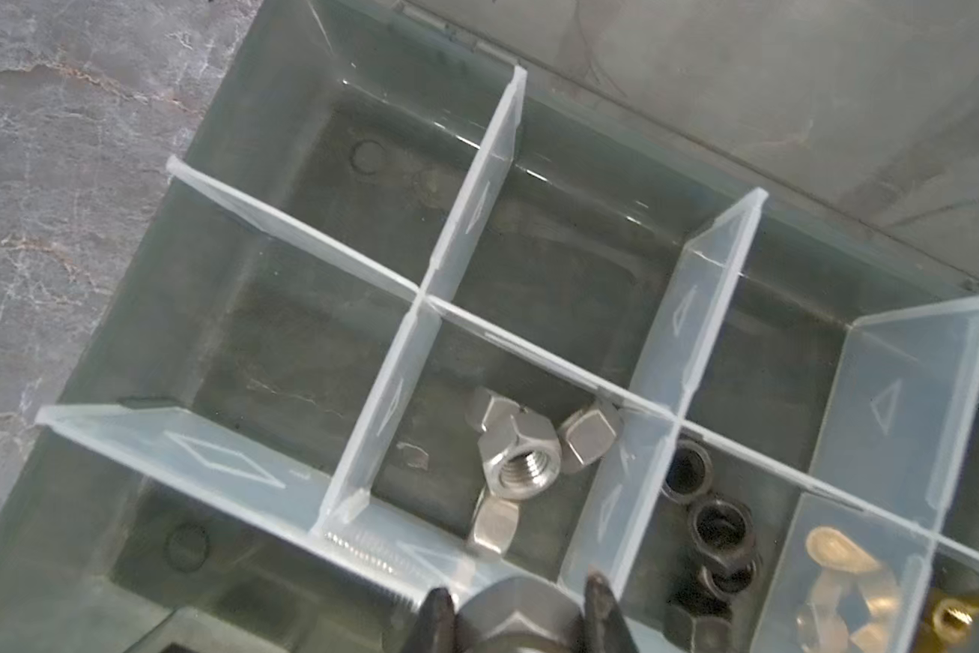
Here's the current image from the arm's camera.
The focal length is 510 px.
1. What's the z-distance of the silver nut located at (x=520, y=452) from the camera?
Somewhere near 0.149m.
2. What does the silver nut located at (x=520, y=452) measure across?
Probably around 0.024m.
